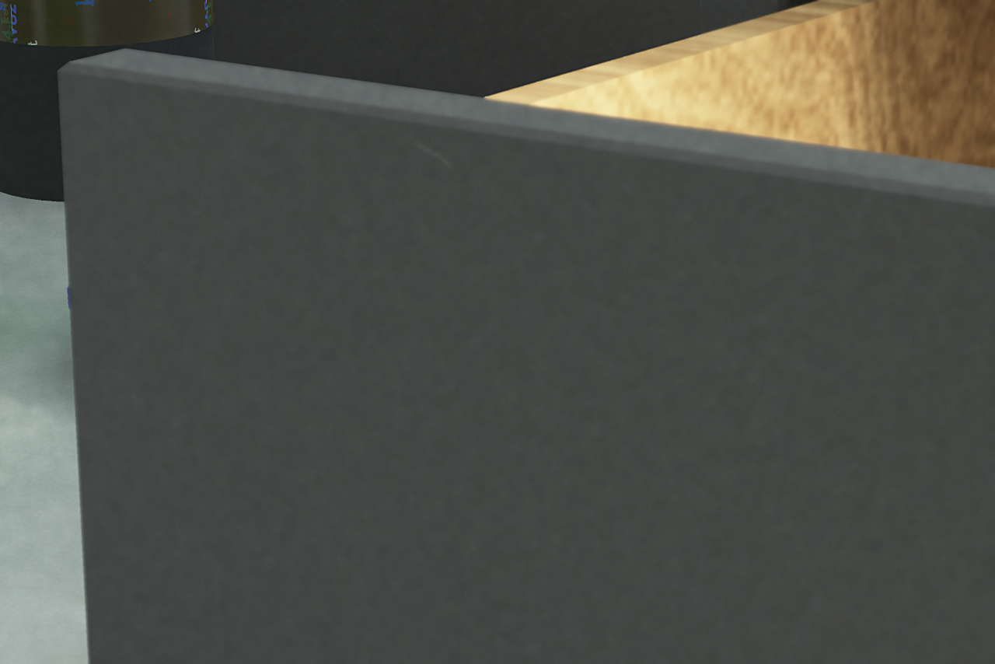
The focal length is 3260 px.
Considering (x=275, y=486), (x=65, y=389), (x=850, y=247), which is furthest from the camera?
(x=65, y=389)

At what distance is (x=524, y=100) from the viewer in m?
0.46

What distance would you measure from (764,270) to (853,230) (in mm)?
12

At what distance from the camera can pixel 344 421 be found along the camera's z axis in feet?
1.25

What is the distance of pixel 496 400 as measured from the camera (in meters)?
0.36

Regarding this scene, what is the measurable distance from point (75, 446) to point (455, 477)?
271 mm

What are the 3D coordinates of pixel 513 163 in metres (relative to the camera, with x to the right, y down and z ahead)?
(0.002, -0.018, 0.356)

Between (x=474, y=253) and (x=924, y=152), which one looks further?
(x=924, y=152)

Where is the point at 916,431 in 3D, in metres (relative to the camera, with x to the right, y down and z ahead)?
(0.043, 0.010, 0.333)

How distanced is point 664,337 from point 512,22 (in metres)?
0.84

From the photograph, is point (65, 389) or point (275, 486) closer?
point (275, 486)

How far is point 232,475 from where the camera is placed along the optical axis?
0.39m

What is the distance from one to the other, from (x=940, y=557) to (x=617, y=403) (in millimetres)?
41

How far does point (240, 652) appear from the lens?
0.40 m

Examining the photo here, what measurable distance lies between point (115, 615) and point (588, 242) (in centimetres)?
9.4

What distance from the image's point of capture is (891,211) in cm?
32.9

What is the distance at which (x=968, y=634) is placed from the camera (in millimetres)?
335

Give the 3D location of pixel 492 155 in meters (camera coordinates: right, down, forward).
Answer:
(-0.001, -0.019, 0.357)

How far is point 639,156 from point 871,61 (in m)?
0.20

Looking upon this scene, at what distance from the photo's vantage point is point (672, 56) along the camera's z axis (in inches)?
19.26

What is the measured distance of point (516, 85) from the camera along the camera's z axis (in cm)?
118.7

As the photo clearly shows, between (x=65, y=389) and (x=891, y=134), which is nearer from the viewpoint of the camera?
(x=891, y=134)

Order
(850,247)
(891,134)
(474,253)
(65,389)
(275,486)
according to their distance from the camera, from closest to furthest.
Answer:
(850,247), (474,253), (275,486), (891,134), (65,389)
